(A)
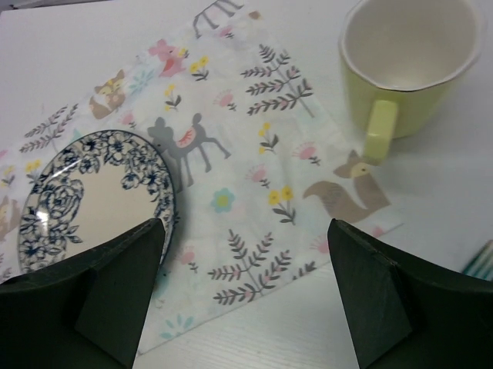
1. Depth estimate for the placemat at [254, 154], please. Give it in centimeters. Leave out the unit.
32.0
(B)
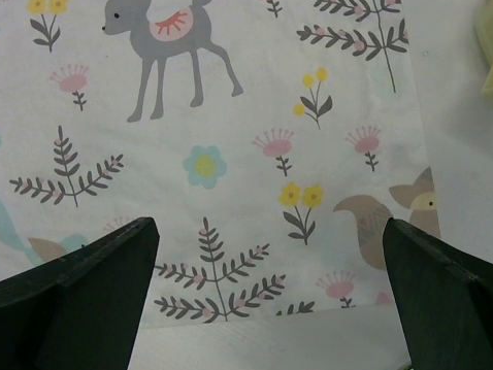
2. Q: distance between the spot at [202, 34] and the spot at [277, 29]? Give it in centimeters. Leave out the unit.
5.0
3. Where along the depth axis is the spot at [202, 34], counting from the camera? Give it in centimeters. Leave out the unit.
26.7
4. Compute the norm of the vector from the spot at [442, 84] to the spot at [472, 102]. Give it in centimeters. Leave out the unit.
2.2
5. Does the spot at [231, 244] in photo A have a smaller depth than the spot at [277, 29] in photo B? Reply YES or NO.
NO
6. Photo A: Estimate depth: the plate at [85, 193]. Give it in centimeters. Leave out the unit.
36.8
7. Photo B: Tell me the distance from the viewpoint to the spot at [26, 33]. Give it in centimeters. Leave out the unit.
27.9
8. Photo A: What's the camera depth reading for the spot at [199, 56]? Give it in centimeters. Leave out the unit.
37.6
